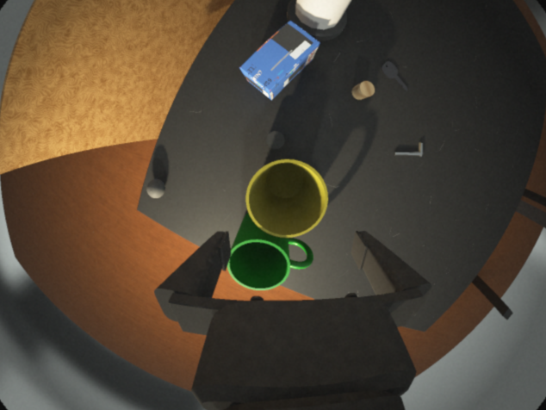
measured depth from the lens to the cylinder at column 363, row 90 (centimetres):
23
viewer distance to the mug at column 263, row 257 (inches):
13
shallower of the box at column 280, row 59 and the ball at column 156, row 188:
box
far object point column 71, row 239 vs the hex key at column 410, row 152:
point column 71, row 239
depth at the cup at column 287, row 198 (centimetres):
32
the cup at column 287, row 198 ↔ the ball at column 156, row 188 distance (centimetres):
21
